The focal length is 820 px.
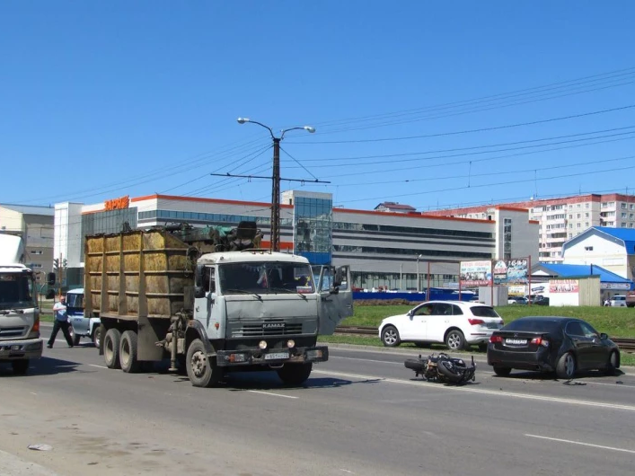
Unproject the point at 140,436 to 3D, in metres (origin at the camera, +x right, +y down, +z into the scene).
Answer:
(-2.22, 2.50, 10.42)

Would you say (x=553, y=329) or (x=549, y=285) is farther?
(x=549, y=285)

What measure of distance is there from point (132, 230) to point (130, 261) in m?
0.72

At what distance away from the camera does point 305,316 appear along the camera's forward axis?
51.7 feet

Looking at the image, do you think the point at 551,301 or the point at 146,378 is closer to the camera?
the point at 146,378

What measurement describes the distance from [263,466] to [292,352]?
6.95 m

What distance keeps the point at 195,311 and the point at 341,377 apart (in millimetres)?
4296

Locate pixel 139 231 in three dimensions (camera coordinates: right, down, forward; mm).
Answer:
(-3871, -146, 18043)

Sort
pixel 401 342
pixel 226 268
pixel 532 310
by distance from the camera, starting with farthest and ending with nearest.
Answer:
1. pixel 532 310
2. pixel 401 342
3. pixel 226 268

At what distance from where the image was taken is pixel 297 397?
14.8m

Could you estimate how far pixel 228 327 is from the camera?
49.4ft

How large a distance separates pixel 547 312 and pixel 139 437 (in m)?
36.4

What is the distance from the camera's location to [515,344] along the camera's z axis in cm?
1867

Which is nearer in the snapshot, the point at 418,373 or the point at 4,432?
the point at 4,432

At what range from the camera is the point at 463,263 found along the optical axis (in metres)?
56.2

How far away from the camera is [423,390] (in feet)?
53.4

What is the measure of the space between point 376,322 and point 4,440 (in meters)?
36.1

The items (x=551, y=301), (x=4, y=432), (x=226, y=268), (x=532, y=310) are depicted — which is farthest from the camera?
(x=551, y=301)

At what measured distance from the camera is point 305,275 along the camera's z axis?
1609 centimetres

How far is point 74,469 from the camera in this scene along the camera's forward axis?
8512mm

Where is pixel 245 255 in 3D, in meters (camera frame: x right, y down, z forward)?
(-1.37, 0.33, 15.71)

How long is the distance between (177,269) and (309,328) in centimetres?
323

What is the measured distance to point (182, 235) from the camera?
57.8 feet
